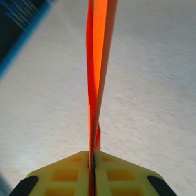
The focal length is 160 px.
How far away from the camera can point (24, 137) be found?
464 mm

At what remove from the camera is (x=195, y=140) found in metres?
0.312

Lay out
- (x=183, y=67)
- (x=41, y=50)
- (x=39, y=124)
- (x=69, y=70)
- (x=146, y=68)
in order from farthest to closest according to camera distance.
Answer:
(x=41, y=50), (x=69, y=70), (x=39, y=124), (x=146, y=68), (x=183, y=67)

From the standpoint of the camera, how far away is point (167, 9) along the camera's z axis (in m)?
0.461

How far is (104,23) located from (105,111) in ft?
1.145

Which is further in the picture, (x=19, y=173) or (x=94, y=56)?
(x=19, y=173)

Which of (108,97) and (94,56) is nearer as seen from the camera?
(94,56)

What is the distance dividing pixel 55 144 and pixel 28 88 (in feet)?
0.796

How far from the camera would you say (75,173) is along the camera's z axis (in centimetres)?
7.0

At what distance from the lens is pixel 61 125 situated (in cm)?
43.5

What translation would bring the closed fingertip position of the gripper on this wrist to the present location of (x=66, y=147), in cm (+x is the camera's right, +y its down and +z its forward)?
(-7.6, 9.1, 31.0)

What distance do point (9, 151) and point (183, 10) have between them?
63.8 cm

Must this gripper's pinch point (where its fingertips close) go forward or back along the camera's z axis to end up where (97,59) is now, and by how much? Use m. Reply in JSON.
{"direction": "back", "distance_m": 0.023}

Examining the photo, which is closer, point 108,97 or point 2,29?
point 108,97

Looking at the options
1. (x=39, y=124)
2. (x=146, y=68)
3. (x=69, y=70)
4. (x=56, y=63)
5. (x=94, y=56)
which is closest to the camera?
(x=94, y=56)

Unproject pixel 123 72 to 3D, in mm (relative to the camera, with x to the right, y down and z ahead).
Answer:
(66, -67, 432)

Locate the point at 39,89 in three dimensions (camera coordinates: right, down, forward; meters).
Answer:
(-0.194, -0.029, 0.524)

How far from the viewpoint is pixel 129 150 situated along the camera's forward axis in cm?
34.7

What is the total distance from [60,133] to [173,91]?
0.975ft

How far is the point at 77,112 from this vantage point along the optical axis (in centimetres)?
43.4

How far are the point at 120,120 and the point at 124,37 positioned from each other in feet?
0.833

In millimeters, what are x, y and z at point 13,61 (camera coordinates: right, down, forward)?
(-353, -155, 650)

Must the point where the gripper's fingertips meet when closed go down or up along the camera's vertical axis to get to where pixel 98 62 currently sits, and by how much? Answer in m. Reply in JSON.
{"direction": "up", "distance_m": 0.051}

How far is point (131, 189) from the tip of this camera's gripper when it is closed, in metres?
0.038

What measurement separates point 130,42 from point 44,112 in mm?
327

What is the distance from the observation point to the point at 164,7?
0.470 meters

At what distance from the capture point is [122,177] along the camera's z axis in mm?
73
